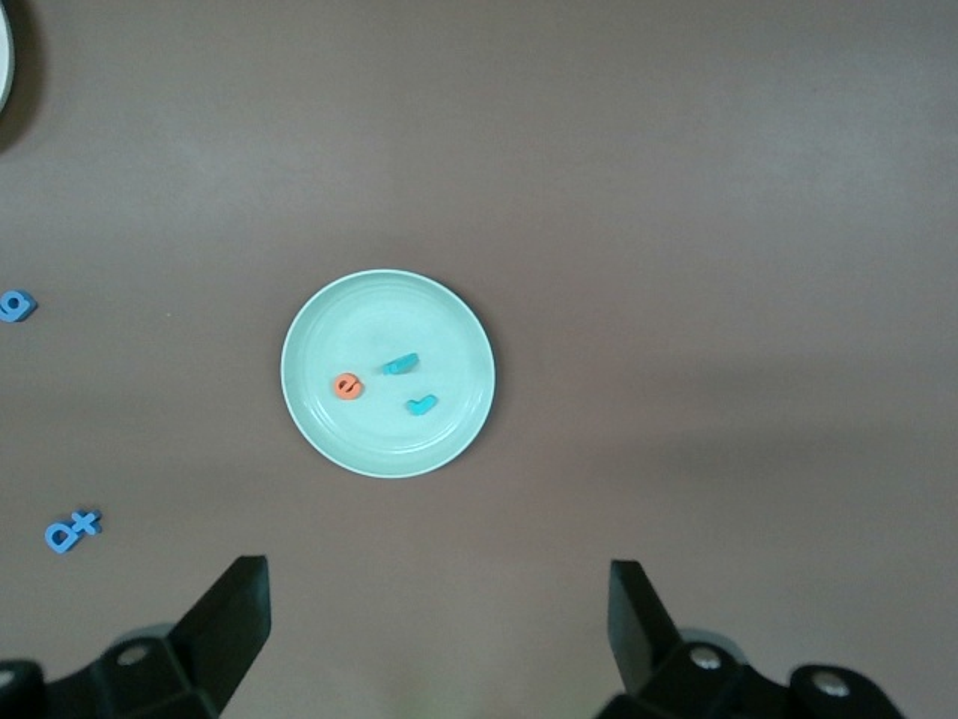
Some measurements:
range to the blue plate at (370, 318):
0.543 metres.
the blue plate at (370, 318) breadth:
0.197 metres.
